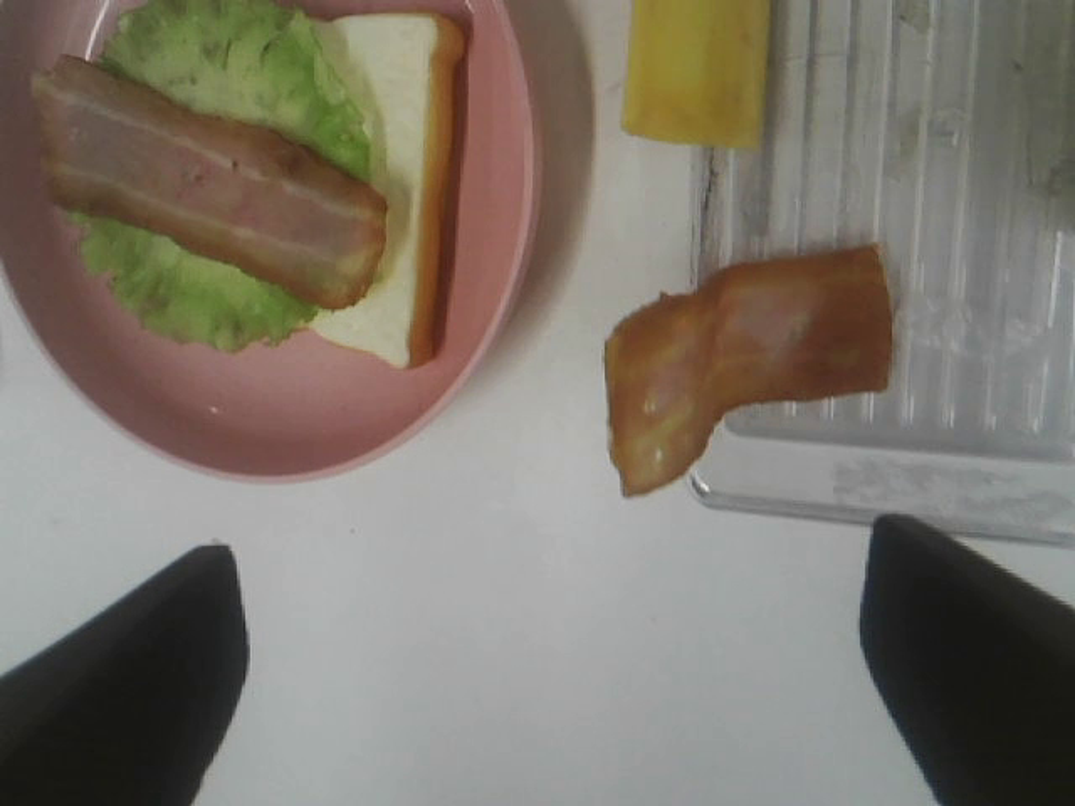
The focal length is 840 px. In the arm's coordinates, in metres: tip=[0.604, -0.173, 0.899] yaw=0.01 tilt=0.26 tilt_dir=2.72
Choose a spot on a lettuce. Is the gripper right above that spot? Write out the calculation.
Lettuce: pixel (241, 59)
Spot straight below the gripper: (609, 427)
Offset right in the picture ~ -0.129 m
Offset up in the picture ~ 0.087 m
Picture right, in the arm's axes = (cos(yaw), sin(yaw)) = (cos(0.01), sin(0.01)) = (1.000, 0.010)
Picture up, in the arm's axes = (-sin(yaw), cos(yaw)) = (-0.010, 1.000)
Move = offset right * picture right + offset up * picture up = -0.129 * (1.000, 0.010) + 0.087 * (-0.010, 1.000) = (-0.130, 0.086) m
Target = tip + move = (0.604, -0.173) + (-0.130, 0.086) = (0.474, -0.087) m
Distance to move = sqrt((-0.130)**2 + 0.086**2) = 0.156 m
Lined up (within 0.02 m)? 0.156 >= 0.02, so no
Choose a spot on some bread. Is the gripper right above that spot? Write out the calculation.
Bread: pixel (397, 59)
Spot straight below the gripper: (609, 427)
Offset right in the picture ~ -0.077 m
Offset up in the picture ~ 0.088 m
Picture right, in the arm's axes = (cos(yaw), sin(yaw)) = (cos(0.01), sin(0.01)) = (1.000, 0.010)
Picture up, in the arm's axes = (-sin(yaw), cos(yaw)) = (-0.010, 1.000)
Move = offset right * picture right + offset up * picture up = -0.077 * (1.000, 0.010) + 0.088 * (-0.010, 1.000) = (-0.078, 0.087) m
Target = tip + move = (0.604, -0.173) + (-0.078, 0.087) = (0.526, -0.086) m
Distance to move = sqrt((-0.078)**2 + 0.087**2) = 0.117 m
Lined up (within 0.02 m)? 0.117 >= 0.02, so no
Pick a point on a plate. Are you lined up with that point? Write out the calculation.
Plate: pixel (304, 407)
Spot straight below the gripper: (609, 427)
Offset right in the picture ~ -0.118 m
Offset up in the picture ~ -0.028 m (as if seen from straight overhead; perspective puts the point's pixel above the landing spot)
Picture right, in the arm's axes = (cos(yaw), sin(yaw)) = (cos(0.01), sin(0.01)) = (1.000, 0.010)
Picture up, in the arm's axes = (-sin(yaw), cos(yaw)) = (-0.010, 1.000)
Move = offset right * picture right + offset up * picture up = -0.118 * (1.000, 0.010) + (-0.028) * (-0.010, 1.000) = (-0.118, -0.029) m
Target = tip + move = (0.604, -0.173) + (-0.118, -0.029) = (0.486, -0.202) m
Distance to move = sqrt((-0.118)**2 + (-0.029)**2) = 0.122 m
Lined up (within 0.02 m)? 0.122 >= 0.02, so no
